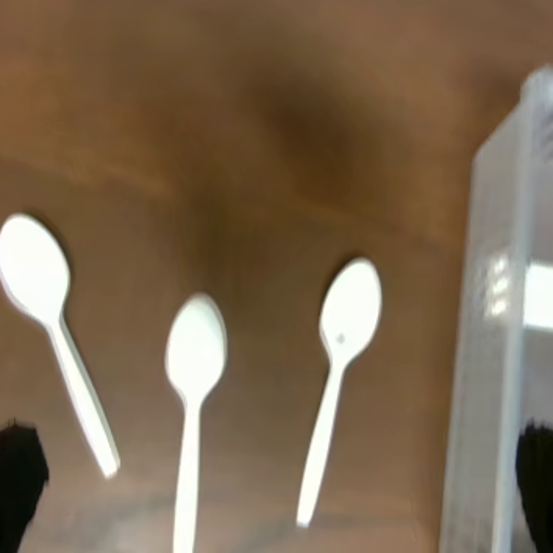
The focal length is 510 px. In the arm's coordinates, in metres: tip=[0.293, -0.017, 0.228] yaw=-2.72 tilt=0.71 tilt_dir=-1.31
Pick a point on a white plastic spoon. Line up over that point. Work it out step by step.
White plastic spoon: pixel (196, 344)
Spot straight below the gripper: (218, 415)
Offset right in the image: about -0.016 m
Offset up in the image: about 0.045 m
Image right, in the arm's axes = (cos(yaw), sin(yaw)) = (cos(-2.72), sin(-2.72)) = (-0.912, -0.409)
Image up, in the arm's axes = (-sin(yaw), cos(yaw)) = (0.409, -0.912)
Move = offset right * image right + offset up * image up = -0.016 * (-0.912, -0.409) + 0.045 * (0.409, -0.912) = (0.033, -0.034) m
Target = tip + move = (0.293, -0.017) + (0.033, -0.034) = (0.326, -0.051) m
Distance to move = sqrt(0.033^2 + (-0.034)^2) = 0.047 m
Already lined up (within 0.02 m)? 0.047 >= 0.02, so no
